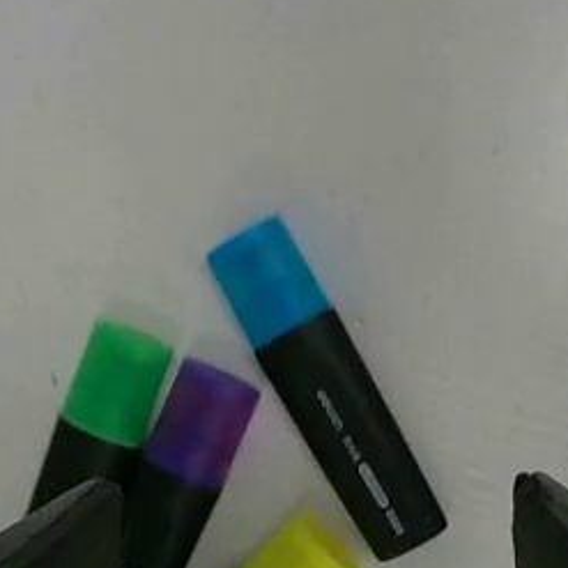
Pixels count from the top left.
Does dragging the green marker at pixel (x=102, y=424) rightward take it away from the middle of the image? No.
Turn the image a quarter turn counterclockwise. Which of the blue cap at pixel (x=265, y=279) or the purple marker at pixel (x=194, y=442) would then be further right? The purple marker.
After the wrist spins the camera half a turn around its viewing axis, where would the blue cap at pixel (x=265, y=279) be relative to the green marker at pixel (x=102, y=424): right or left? Left.
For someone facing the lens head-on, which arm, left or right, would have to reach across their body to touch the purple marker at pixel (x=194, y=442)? Left.
